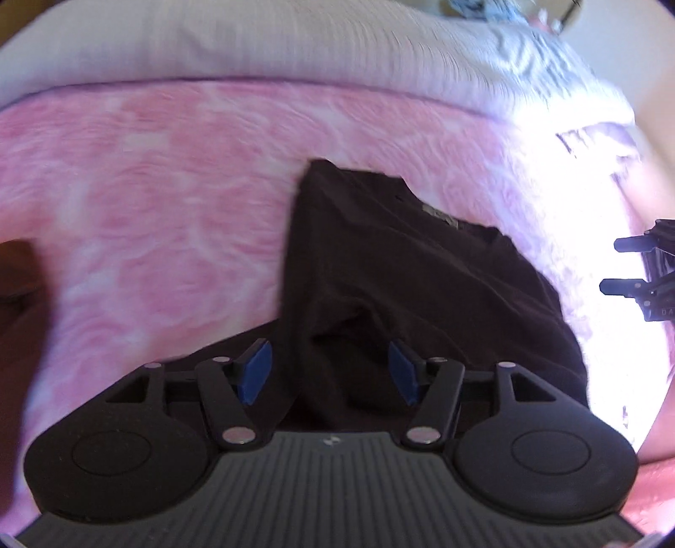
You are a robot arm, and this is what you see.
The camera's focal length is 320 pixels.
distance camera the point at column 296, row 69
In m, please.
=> 0.437 m
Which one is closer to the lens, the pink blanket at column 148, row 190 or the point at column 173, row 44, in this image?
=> the pink blanket at column 148, row 190
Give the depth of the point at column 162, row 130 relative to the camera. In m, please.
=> 0.335 m
